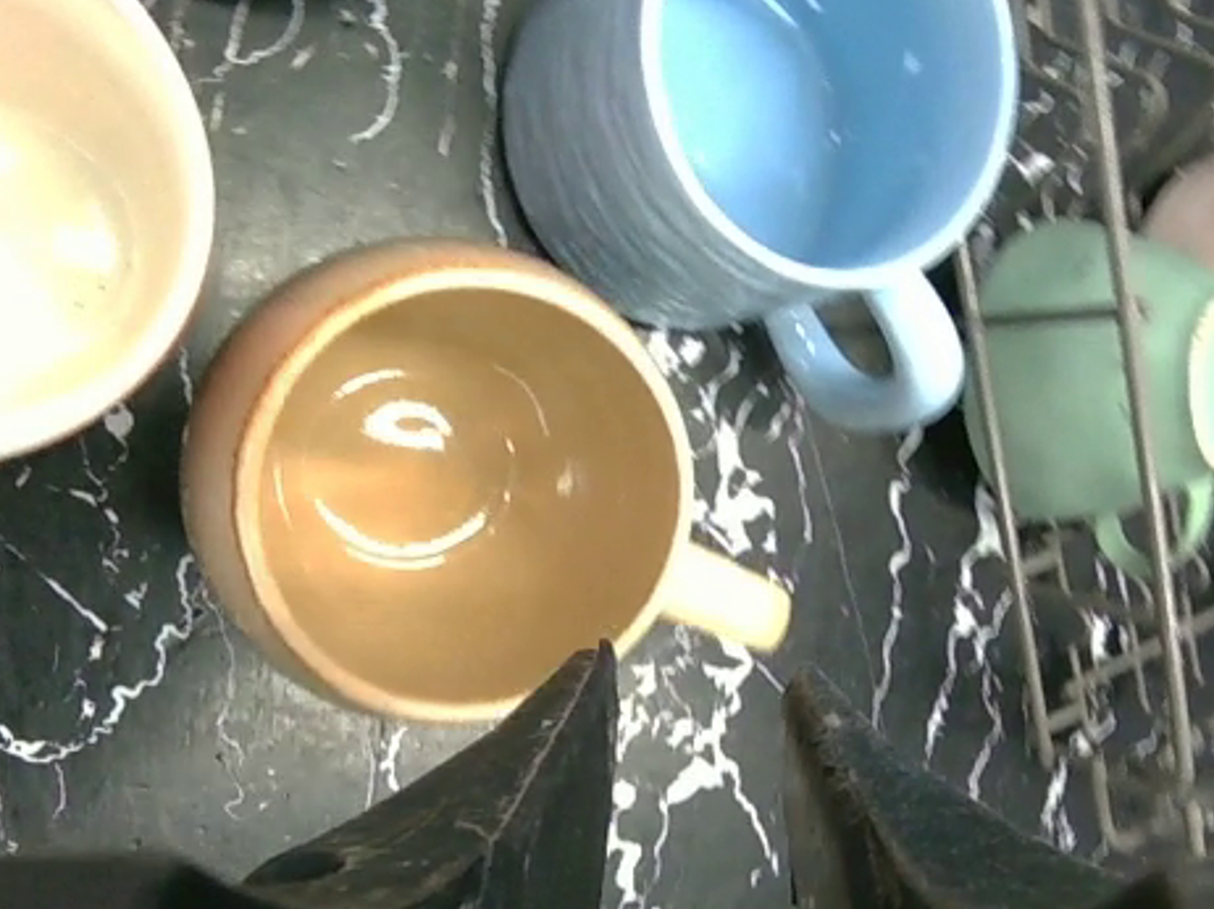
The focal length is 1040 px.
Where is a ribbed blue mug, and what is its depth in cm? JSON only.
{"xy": [763, 101], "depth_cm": 27.8}
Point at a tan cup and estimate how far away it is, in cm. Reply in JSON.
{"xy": [437, 461], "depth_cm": 25.9}
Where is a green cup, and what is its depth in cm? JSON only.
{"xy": [1049, 298], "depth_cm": 28.7}
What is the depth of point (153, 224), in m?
0.15
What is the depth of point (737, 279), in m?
0.22
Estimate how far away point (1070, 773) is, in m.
0.39
